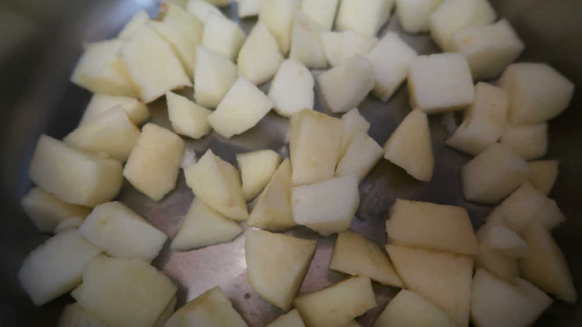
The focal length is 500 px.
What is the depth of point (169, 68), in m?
0.159
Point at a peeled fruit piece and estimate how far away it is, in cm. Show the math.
Pixel: (74, 173)
Edges: (32, 159), (119, 188)
Span in pixels = √((119 − 32)² + (188 − 159)²) = 92 px
Actual span ≈ 2.6 cm
Distance = focal length × actual span ÷ span in pixels = 500 × 2.6 ÷ 92 = 14.1 cm
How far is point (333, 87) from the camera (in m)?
0.160
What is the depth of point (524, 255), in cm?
13.1
